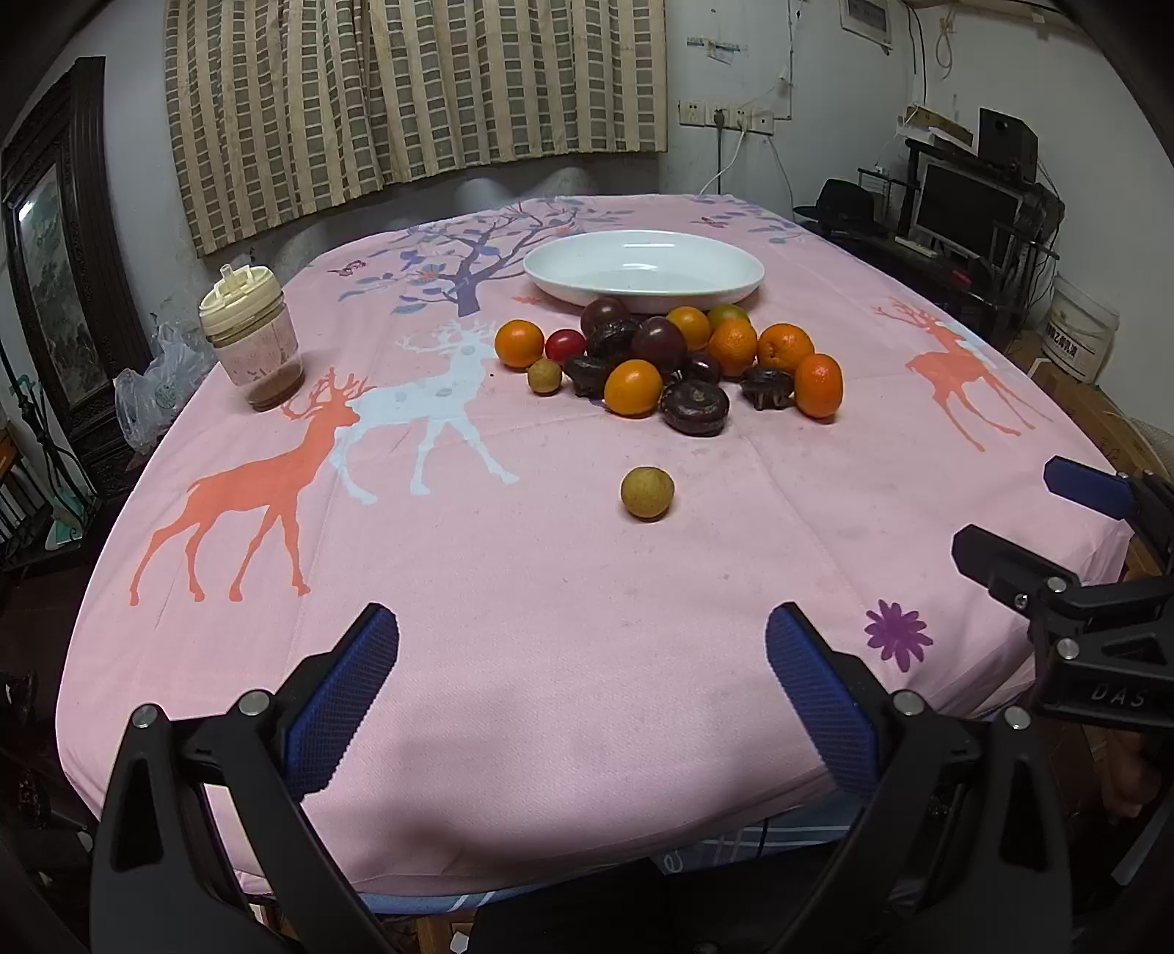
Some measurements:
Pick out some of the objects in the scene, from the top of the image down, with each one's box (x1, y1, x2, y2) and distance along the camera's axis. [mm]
- white oval plate: [523, 230, 765, 314]; 472 mm
- plastic bottle with lid: [199, 265, 304, 410]; 278 mm
- orange citrus fruit: [707, 304, 749, 331]; 334 mm
- orange citrus fruit: [666, 306, 712, 352]; 326 mm
- orange citrus fruit: [495, 319, 545, 370]; 325 mm
- dark brown mushroom: [586, 319, 640, 363]; 306 mm
- orange citrus fruit: [707, 320, 757, 379]; 293 mm
- orange citrus fruit: [757, 324, 815, 374]; 286 mm
- orange citrus fruit: [794, 354, 844, 419]; 257 mm
- dark brown mushroom: [563, 355, 615, 398]; 294 mm
- orange citrus fruit: [604, 359, 663, 417]; 273 mm
- dark brown mushroom: [740, 366, 794, 410]; 275 mm
- dark brown mushroom: [660, 380, 730, 437]; 262 mm

